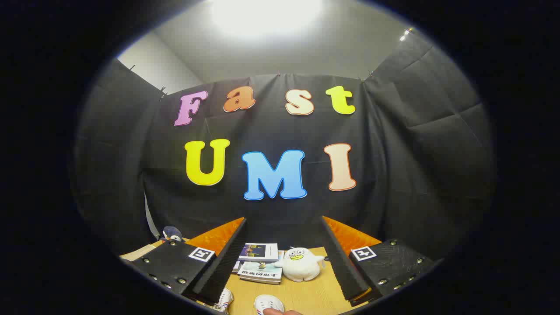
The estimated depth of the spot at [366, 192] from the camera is 80.1 cm.
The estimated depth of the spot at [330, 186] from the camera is 81.3 cm.
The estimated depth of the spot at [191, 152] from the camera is 84.5 cm.
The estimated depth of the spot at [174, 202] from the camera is 77.3 cm.
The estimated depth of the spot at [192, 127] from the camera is 89.0 cm.
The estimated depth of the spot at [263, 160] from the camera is 84.0 cm.
